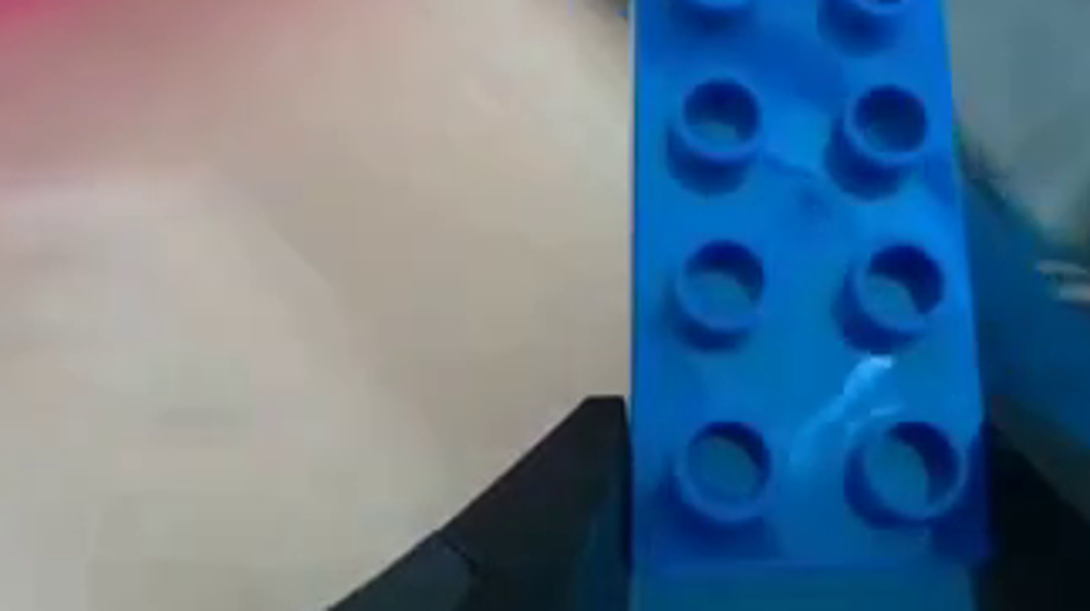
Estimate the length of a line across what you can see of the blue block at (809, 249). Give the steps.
Actual size ≈ 3.0 cm
Edges: (632, 249), (963, 249)
Size in pixels = 963 − 632 = 331 px
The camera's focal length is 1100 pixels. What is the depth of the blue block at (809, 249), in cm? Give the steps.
Depth = focal length × actual size / size in pixels = 1100 × 3.0 / 331 = 10.0 cm
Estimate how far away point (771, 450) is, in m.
0.092
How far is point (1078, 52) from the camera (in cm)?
203.3
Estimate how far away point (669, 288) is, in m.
0.099
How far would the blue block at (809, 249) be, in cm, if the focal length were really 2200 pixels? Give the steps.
Depth = focal length × actual size / size in pixels = 2200 × 3.0 / 331 = 19.9 cm
